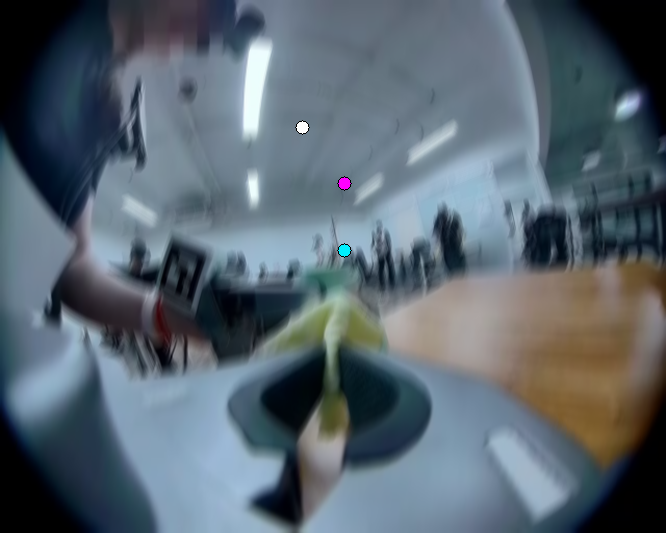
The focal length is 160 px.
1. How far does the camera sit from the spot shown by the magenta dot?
17.1 ft
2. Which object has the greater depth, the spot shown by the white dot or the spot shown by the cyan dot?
the spot shown by the cyan dot
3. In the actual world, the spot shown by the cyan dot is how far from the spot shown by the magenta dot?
7.9 ft
